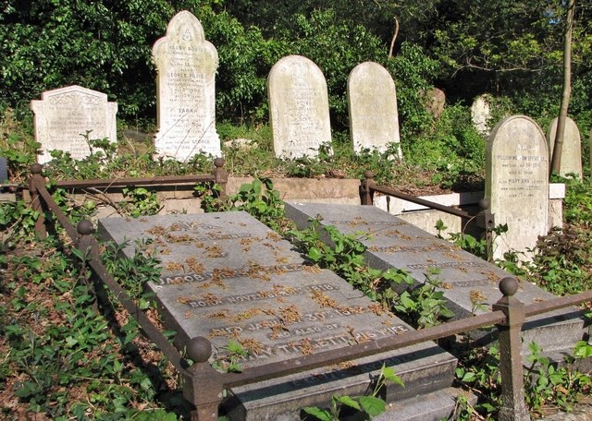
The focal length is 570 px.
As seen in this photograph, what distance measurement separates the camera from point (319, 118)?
8.48 m

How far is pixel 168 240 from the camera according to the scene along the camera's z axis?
4570 mm

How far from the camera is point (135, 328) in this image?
338 centimetres

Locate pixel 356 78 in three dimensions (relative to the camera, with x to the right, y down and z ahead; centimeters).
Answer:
(95, -206, 898)

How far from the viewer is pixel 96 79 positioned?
11.9 m

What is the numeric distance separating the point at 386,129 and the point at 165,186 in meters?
4.30

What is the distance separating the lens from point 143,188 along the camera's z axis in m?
5.89

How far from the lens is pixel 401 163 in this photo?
855 centimetres

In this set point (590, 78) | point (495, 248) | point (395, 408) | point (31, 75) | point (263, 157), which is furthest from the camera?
point (590, 78)

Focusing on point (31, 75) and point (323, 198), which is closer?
point (323, 198)

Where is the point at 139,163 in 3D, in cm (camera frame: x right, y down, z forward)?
(-182, -54, 666)

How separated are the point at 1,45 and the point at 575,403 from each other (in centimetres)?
1098

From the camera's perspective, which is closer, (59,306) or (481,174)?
(59,306)

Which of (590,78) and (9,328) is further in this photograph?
(590,78)

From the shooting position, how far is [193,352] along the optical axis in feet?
7.69

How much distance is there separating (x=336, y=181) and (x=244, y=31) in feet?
26.8

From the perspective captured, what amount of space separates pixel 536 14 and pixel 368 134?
7586 mm

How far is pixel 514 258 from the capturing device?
6387 millimetres

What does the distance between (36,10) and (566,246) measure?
34.3ft

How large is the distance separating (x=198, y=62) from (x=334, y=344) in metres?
5.45

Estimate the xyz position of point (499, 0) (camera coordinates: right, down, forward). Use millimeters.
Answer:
(5521, -5696, 15562)

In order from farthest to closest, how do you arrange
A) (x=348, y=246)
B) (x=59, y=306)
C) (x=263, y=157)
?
(x=263, y=157), (x=348, y=246), (x=59, y=306)

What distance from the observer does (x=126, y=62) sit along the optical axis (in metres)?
12.2
